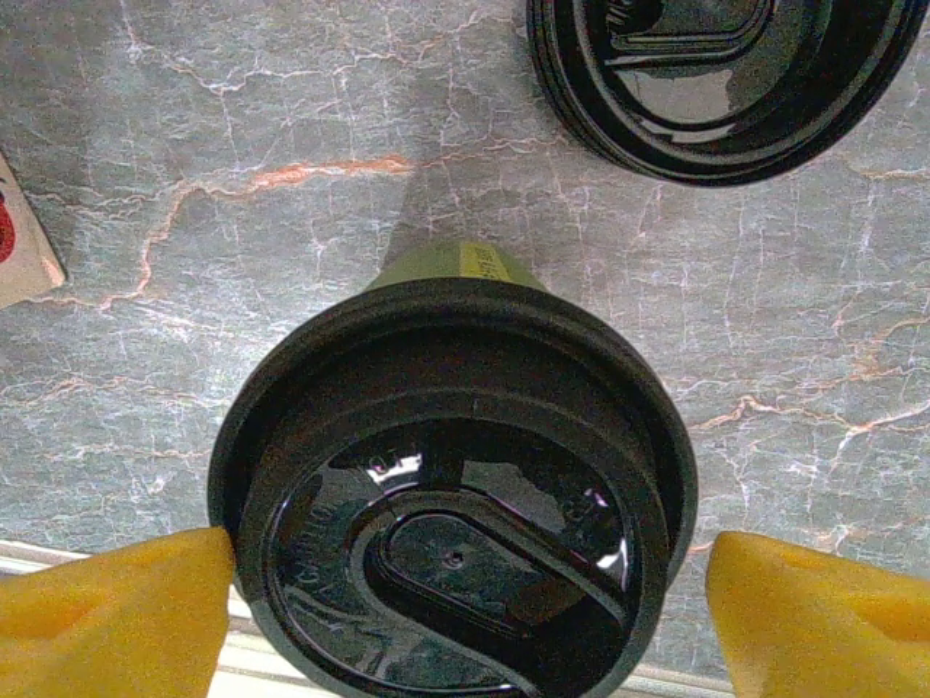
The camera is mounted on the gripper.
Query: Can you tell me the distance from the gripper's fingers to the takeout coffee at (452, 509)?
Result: 1.2 cm
